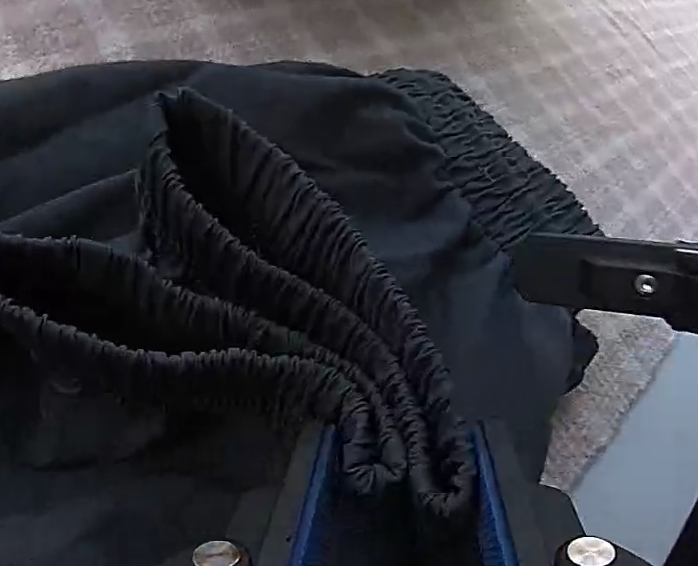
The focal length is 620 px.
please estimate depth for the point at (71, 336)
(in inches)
That's 4.8 inches.
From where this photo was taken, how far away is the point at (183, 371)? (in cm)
That's 13.2 centimeters.
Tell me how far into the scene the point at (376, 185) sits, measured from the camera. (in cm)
Approximately 22.2 centimeters.
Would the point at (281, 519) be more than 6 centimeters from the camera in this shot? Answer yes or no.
yes
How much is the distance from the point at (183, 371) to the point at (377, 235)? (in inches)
Best guess: 4.0 inches.
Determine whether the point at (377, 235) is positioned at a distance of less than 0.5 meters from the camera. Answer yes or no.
yes
